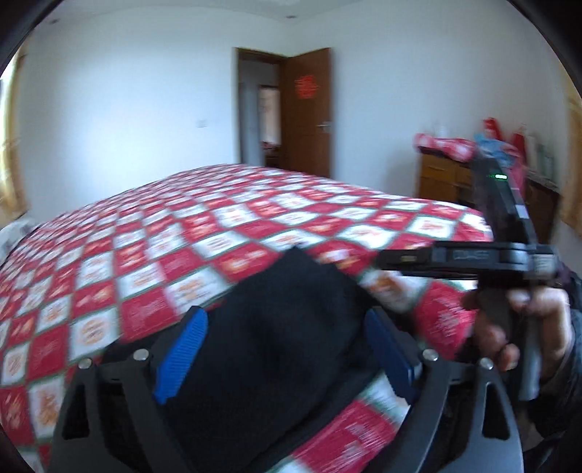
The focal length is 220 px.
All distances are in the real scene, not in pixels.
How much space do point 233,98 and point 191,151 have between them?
828mm

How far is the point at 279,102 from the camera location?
269.5 cm

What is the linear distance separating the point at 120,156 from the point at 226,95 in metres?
1.363

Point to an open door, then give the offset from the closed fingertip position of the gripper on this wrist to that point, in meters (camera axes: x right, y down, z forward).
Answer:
[306, 109], offset (0.274, -1.800, 2.295)

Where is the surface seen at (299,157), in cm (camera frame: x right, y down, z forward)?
(20.3, -123.4, 284.1)

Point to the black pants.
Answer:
(280, 328)

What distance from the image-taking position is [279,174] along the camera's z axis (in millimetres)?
1050

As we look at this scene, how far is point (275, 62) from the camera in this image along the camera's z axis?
7.735 feet

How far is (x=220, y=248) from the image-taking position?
407mm

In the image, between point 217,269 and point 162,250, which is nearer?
point 217,269

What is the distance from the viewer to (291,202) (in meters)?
0.656

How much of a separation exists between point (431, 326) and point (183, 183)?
47.47 inches

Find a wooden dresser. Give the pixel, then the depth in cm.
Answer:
(447,175), 116.1 cm

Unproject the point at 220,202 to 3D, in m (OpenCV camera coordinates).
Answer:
(-0.199, -0.145, 0.664)

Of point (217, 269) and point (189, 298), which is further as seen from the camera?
point (217, 269)

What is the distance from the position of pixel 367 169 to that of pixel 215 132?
177.0 cm

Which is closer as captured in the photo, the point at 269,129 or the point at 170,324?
the point at 170,324

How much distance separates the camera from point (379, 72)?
158.9cm

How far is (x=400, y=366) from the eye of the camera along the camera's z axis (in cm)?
7.3

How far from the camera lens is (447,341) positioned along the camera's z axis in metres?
0.199
